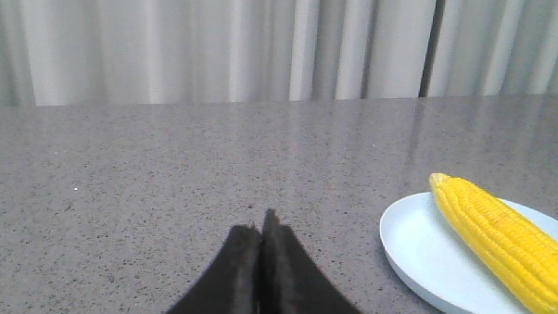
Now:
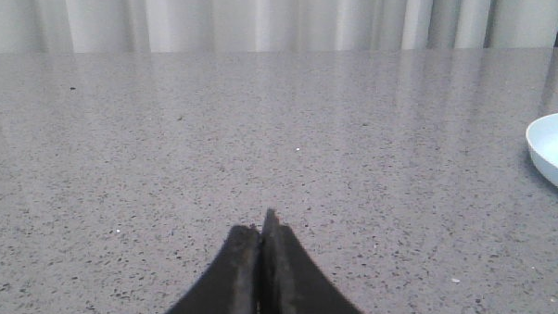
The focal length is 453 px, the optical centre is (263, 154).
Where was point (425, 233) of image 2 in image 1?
out of view
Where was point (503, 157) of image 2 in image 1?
[364, 244]
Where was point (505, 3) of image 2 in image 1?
[376, 60]
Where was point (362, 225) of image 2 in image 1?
out of view
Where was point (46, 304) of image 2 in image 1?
out of view
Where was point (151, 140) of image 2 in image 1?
[39, 242]
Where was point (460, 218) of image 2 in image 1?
out of view
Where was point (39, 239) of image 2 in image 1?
out of view
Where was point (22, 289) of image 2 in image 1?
out of view
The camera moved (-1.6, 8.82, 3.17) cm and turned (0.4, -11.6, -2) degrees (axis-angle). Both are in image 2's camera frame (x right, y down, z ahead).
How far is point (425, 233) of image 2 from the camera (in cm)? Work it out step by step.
Match in image 1: out of view, so can't triangulate
Depth by eye ≈ 26.6 cm
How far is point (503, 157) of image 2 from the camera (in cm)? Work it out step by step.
Match in image 1: (364, 244)
Lens distortion: small
Without the rotation = (364, 244) rotated by (-0.4, 11.6, 2) degrees = (463, 259)
Parallax in y = 259 − 157 = 102 px
Pixels from centre = 259 − 154 = 105 px
Depth = (focal length × move down − pixels from centre × move ahead) ÷ parallax = (453 × 8.82 − 105 × 3.17) ÷ 102 = (3995.46 − 332.85) ÷ 102 = 3662.61 ÷ 102 = 35.9 cm
